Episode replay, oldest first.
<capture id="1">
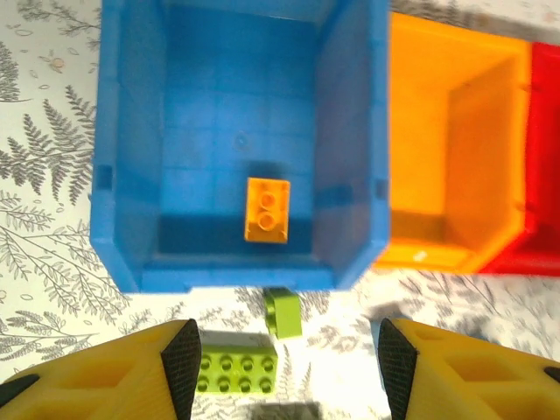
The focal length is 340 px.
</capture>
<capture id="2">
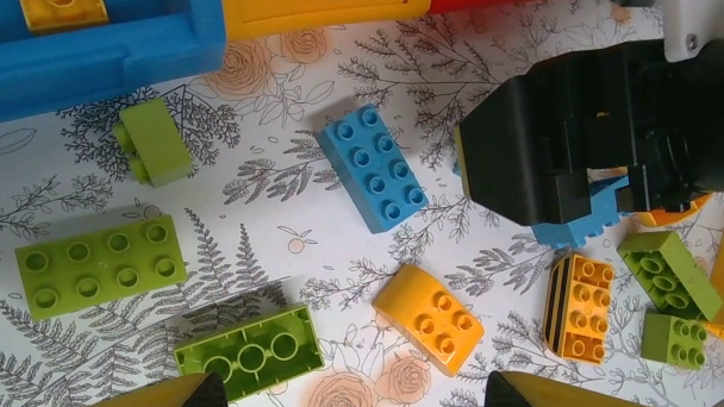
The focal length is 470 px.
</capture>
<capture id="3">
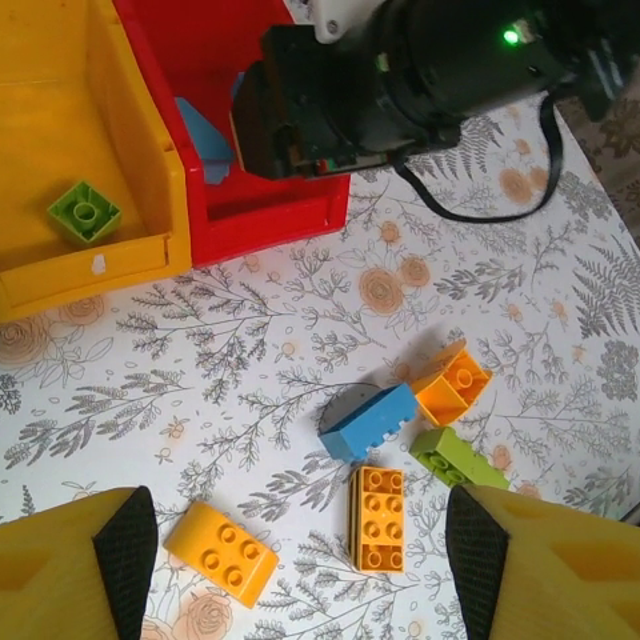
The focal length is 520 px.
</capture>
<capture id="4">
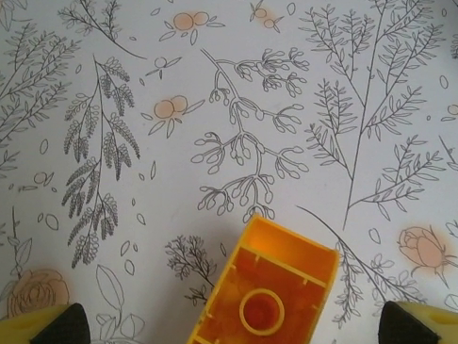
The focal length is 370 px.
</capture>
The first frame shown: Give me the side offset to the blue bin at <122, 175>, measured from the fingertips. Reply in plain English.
Close to 3.3 inches left.
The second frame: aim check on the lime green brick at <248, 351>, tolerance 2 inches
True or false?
false
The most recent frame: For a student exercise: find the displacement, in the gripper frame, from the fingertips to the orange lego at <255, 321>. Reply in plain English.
Go 0.3 inches right, 0.6 inches down and 0.6 inches forward.
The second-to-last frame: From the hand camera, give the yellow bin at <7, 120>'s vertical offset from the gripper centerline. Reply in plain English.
1.7 inches up.
